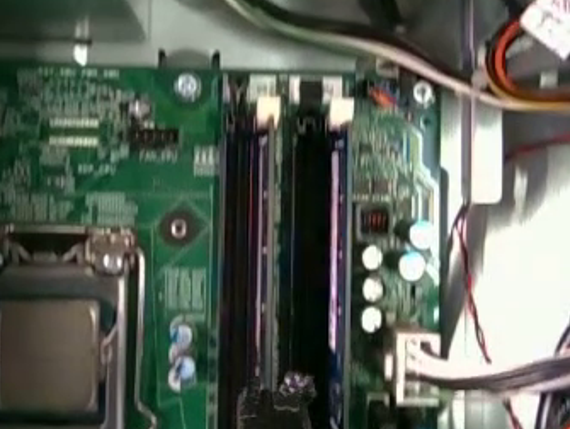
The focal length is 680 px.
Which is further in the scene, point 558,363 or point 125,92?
point 125,92

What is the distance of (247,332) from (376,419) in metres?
0.04

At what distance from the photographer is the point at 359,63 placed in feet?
0.70

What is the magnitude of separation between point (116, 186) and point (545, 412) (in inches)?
5.18

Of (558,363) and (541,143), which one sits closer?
(558,363)

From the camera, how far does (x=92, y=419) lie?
0.656ft

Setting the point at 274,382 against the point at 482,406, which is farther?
the point at 482,406

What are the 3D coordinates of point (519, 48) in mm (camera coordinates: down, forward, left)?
(-45, 186, -64)

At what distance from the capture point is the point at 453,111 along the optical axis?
0.722 feet

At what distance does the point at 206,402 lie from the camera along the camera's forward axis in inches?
8.21

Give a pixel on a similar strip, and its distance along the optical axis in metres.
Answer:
(244, 232), 0.204 metres

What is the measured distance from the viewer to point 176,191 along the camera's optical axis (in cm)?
20.5

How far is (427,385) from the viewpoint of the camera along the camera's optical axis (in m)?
0.19

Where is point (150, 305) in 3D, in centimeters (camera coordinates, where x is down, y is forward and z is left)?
(2.7, 20.5, 4.1)

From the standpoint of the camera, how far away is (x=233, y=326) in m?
0.20

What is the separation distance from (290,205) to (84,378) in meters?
0.08

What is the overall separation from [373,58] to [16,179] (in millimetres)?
116

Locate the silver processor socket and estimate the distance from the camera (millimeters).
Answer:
(46, 356), 197 millimeters

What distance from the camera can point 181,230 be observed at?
20.5cm

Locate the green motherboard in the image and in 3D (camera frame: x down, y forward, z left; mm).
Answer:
(96, 162), at (-16, 202, 58)
